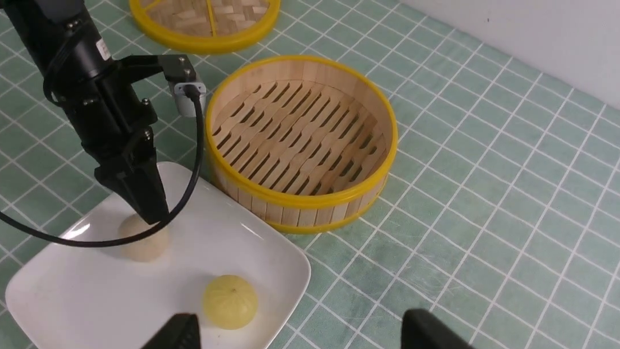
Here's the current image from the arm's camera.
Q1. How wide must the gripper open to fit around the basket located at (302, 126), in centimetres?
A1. 22.7 cm

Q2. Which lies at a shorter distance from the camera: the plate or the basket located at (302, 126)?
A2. the plate

